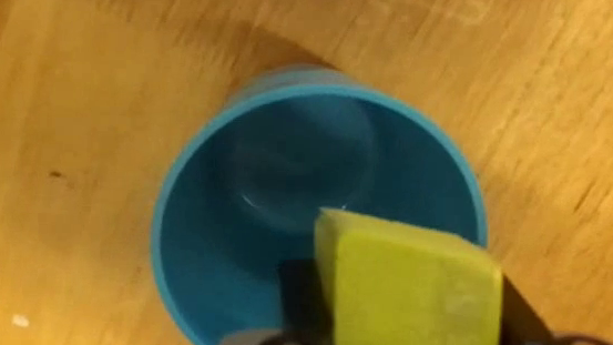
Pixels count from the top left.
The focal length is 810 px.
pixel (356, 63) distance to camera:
26 cm
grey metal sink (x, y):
not found
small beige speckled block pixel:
not visible
